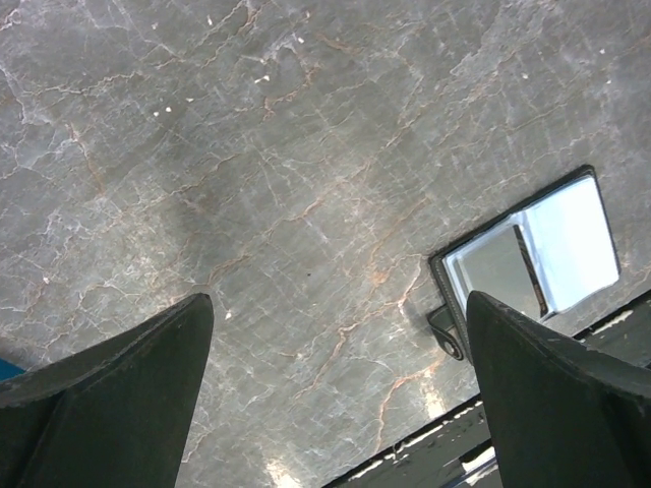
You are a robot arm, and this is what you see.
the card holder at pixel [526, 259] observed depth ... 13 in
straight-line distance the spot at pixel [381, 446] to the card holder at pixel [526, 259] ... 7 in
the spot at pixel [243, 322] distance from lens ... 12 in
